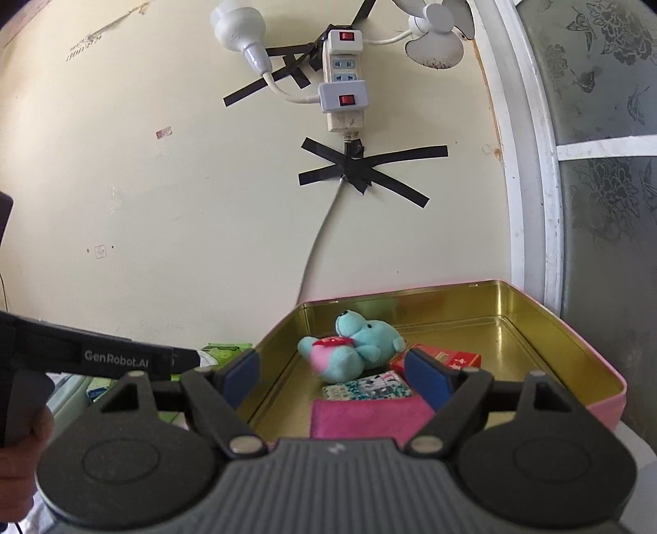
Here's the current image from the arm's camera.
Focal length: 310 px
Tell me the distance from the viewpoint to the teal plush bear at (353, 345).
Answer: 31.9 cm.
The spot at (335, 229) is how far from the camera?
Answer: 45.7 cm.
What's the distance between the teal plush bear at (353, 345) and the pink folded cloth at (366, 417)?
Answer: 12.3 cm.
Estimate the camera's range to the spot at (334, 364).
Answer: 30.3 cm.
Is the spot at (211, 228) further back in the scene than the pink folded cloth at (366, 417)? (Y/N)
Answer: Y.
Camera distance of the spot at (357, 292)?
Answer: 48.0 cm.
